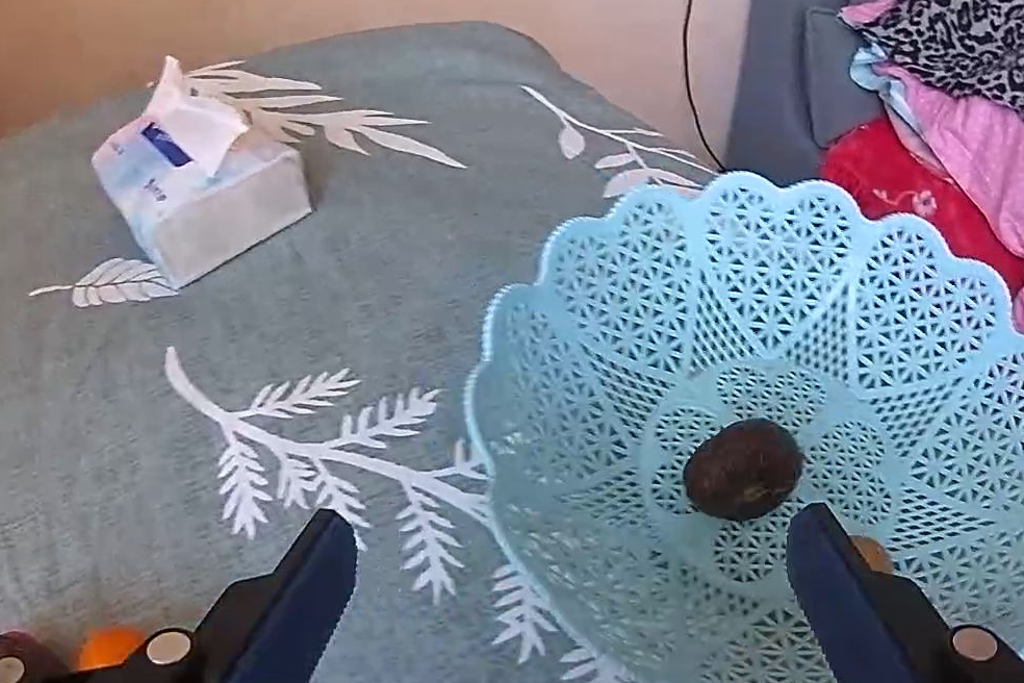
Question: If the arm must grab whichever item is horizontally nearer the left edge of the image, which does it take, the smooth orange fruit seen at (106, 648) or the dark wrinkled fruit seen at (747, 464)?
Options: the dark wrinkled fruit | the smooth orange fruit
Answer: the smooth orange fruit

Question: Which way, left or right, should the view swing so the shot moves off the dark wrinkled fruit seen at (747, 464) and onto the smooth orange fruit seen at (106, 648)?
Options: right | left
Answer: left

Question: Sweeping your gaze up the frame from its lower edge, which would you notice first, the smooth orange fruit seen at (106, 648) or the dark wrinkled fruit seen at (747, 464)?
Options: the smooth orange fruit | the dark wrinkled fruit
Answer: the smooth orange fruit

Question: If the camera's view of one object were obstructed by the other after lining them up, which would be doing the obstructing, the dark wrinkled fruit seen at (747, 464) or the smooth orange fruit seen at (106, 648)?
Options: the dark wrinkled fruit | the smooth orange fruit
Answer: the smooth orange fruit

Question: Rotating the picture 90 degrees counterclockwise, which would sit farther left, the dark wrinkled fruit seen at (747, 464) or the smooth orange fruit seen at (106, 648)?
Options: the dark wrinkled fruit | the smooth orange fruit
Answer: the dark wrinkled fruit

Question: Which direction should the smooth orange fruit seen at (106, 648) be pushed, away from the camera or toward the camera, so it ends up the same distance from the lens as the dark wrinkled fruit seen at (747, 464)?
Options: toward the camera | away from the camera
Answer: away from the camera

